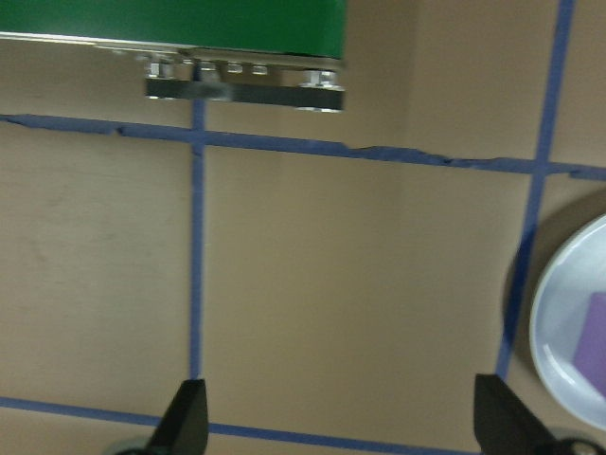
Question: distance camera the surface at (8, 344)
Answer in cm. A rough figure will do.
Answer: About 37 cm from the camera.

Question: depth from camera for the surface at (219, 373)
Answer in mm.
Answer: It's about 362 mm away.

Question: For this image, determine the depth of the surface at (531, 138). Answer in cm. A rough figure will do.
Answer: Approximately 31 cm.

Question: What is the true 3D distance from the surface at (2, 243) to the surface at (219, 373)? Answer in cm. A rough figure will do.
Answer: I'd say 20 cm.

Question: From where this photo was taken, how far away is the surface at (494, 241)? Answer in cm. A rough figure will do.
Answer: About 32 cm.

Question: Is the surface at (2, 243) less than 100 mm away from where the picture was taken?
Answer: no

